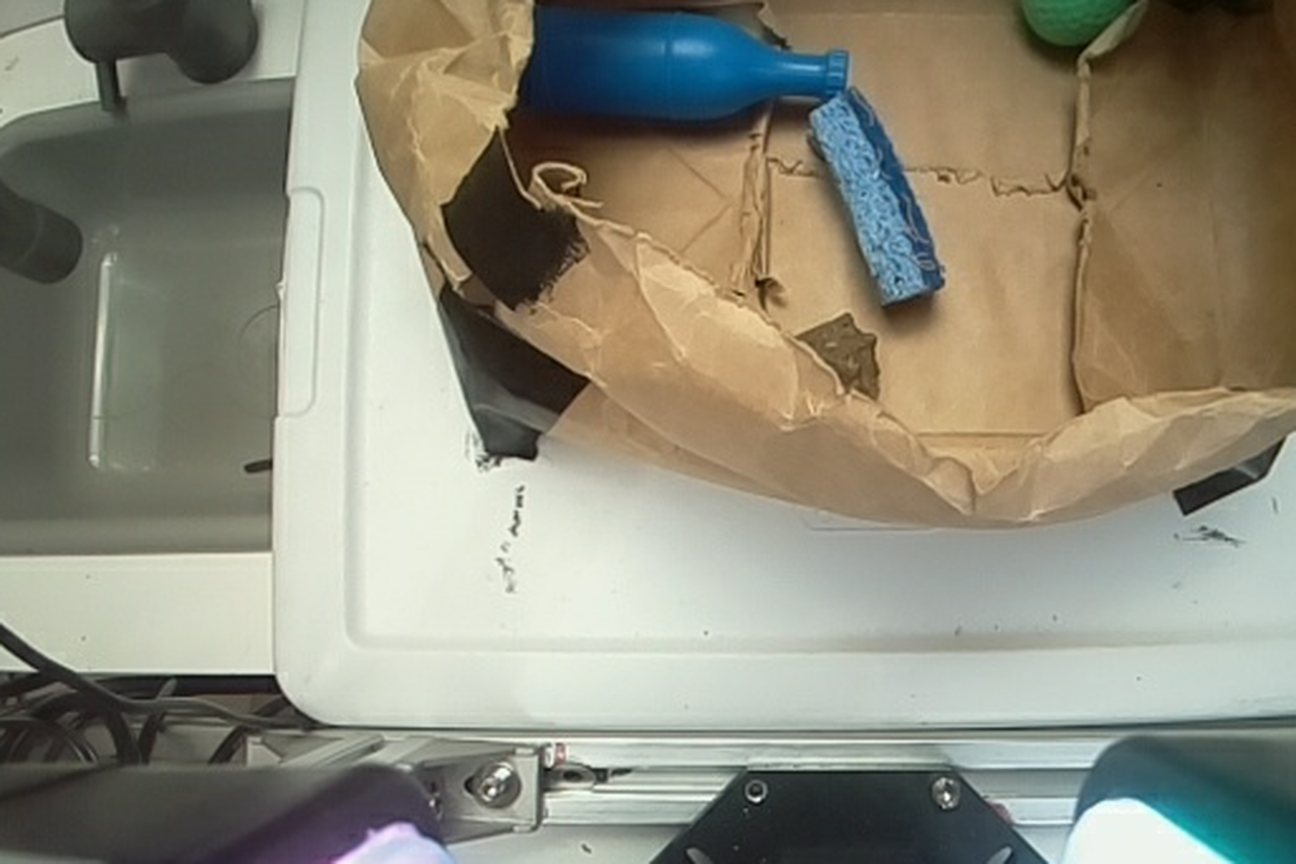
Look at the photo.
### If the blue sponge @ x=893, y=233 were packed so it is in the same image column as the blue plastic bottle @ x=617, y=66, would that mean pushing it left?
yes

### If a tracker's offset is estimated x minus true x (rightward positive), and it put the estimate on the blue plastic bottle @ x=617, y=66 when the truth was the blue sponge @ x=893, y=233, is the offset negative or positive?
negative

